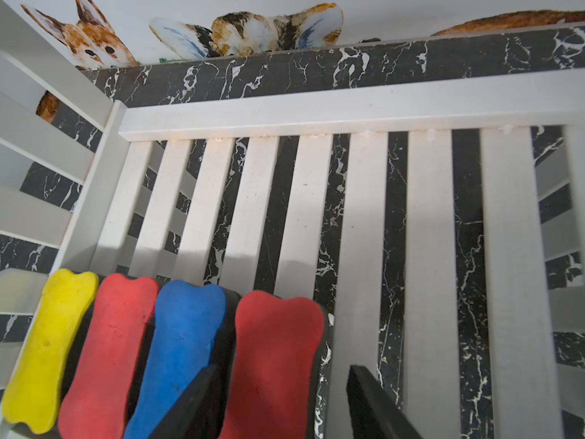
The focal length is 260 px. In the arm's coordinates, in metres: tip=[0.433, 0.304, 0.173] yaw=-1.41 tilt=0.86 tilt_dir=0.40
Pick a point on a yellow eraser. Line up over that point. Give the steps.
Yellow eraser: at (31, 399)
Where the gripper would land: (285, 379)
Offset right in the picture ≈ -0.129 m
Offset up in the picture ≈ -0.014 m
Picture right, in the arm's axes = (cos(yaw), sin(yaw)) = (cos(-1.41), sin(-1.41)) = (0.160, -0.987)
Picture up, in the arm's axes = (-sin(yaw), cos(yaw)) = (0.987, 0.160)
Move = offset right × picture right + offset up × picture up = -0.129 × (0.160, -0.987) + (-0.014) × (0.987, 0.160) = (-0.034, 0.125) m
Target = tip + move = (0.433, 0.304) + (-0.034, 0.125) = (0.399, 0.429) m
Distance to move = √((-0.034)² + 0.125²) = 0.130 m
Lined up before the move (within 0.02 m)? 0.130 ≥ 0.02, so no
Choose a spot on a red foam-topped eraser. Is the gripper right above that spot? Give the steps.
Red foam-topped eraser: at (92, 415)
Where the gripper would land: (285, 379)
Offset right in the picture ≈ -0.089 m
Offset up in the picture ≈ -0.017 m
Picture right, in the arm's axes = (cos(yaw), sin(yaw)) = (cos(-1.41), sin(-1.41)) = (0.160, -0.987)
Picture up, in the arm's axes = (-sin(yaw), cos(yaw)) = (0.987, 0.160)
Move = offset right × picture right + offset up × picture up = -0.089 × (0.160, -0.987) + (-0.017) × (0.987, 0.160) = (-0.031, 0.085) m
Target = tip + move = (0.433, 0.304) + (-0.031, 0.085) = (0.402, 0.389) m
Distance to move = √((-0.031)² + 0.085²) = 0.090 m
Lined up (within 0.02 m)? 0.090 ≥ 0.02, so no
